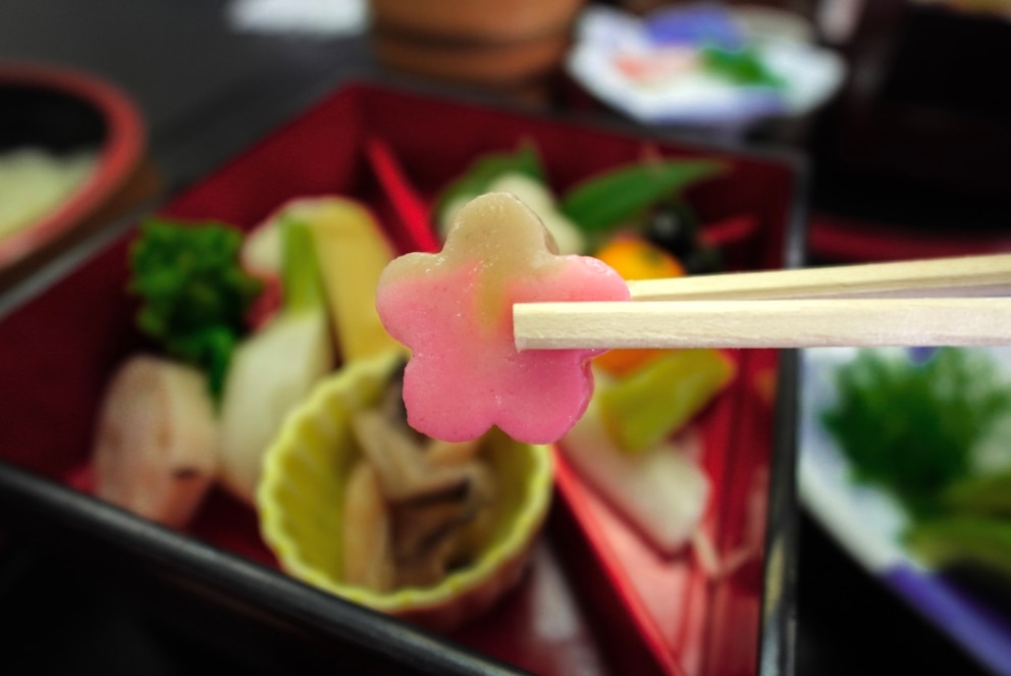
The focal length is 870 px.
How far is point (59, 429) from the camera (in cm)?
18.6
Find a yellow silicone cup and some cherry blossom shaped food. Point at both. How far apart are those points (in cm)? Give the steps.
Yellow silicone cup: pixel (322, 492), depth ≈ 16.7 cm
Cherry blossom shaped food: pixel (480, 325), depth ≈ 10.5 cm
Offset in the image plane ≈ 4.5 cm
Depth offset = 16.7 − 10.5 = 6.2 cm
Total distance = √(offset in the image plane² + depth offset²) = √(4.5² + 6.2²) = 7.7 cm
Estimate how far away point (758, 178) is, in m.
0.223
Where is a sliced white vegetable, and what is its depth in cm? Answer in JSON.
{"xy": [268, 391], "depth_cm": 17.6}
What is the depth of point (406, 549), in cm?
15.8
